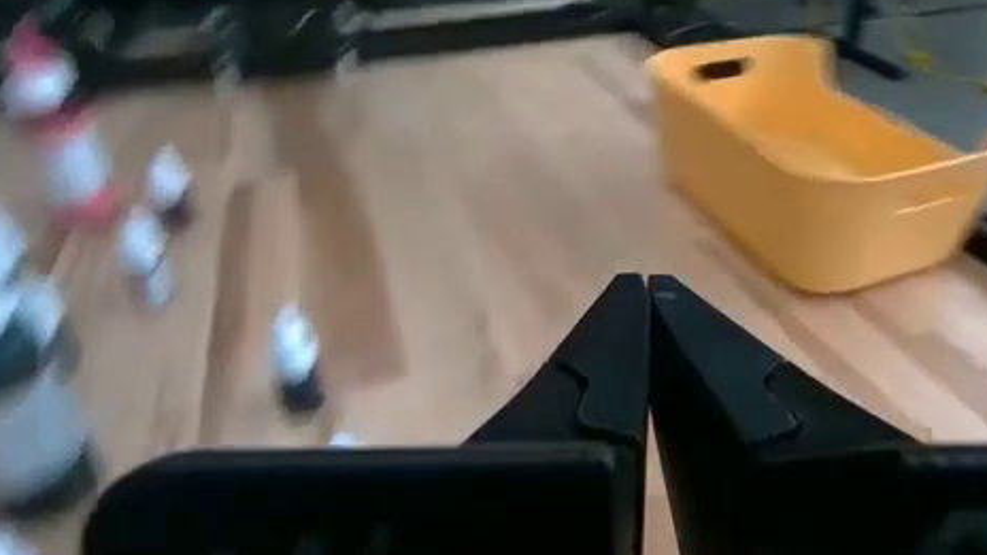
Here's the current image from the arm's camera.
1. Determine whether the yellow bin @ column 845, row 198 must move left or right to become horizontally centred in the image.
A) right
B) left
B
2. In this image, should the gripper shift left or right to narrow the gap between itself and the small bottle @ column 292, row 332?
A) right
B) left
B
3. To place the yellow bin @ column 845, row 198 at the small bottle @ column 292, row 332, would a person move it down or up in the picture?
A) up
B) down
B
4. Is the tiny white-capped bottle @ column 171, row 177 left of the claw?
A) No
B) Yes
B
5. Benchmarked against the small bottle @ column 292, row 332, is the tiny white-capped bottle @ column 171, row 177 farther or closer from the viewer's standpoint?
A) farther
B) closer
A
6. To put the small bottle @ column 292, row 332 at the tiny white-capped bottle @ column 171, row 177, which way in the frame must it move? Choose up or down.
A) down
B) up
B
